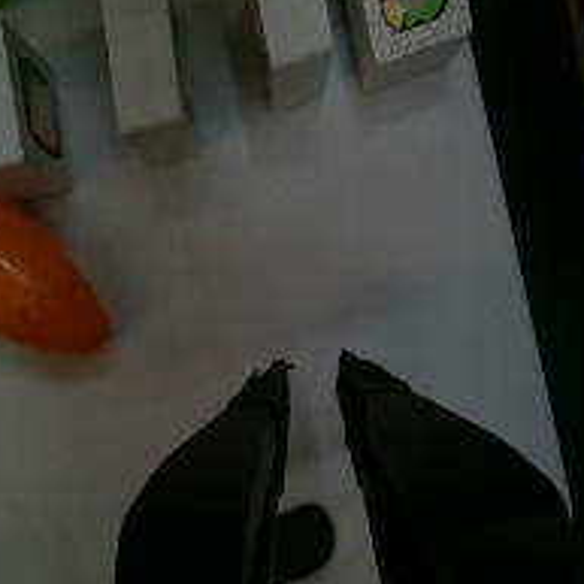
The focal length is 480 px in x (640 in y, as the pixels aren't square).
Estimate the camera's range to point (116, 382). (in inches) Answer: 7.9 in
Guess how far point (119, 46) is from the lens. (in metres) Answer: 0.164 m
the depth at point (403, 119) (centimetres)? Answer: 20.3 cm
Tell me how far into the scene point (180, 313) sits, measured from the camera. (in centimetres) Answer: 20.1 cm
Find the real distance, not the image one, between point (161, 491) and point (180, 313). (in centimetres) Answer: 12.6 cm
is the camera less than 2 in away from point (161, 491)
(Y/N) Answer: N
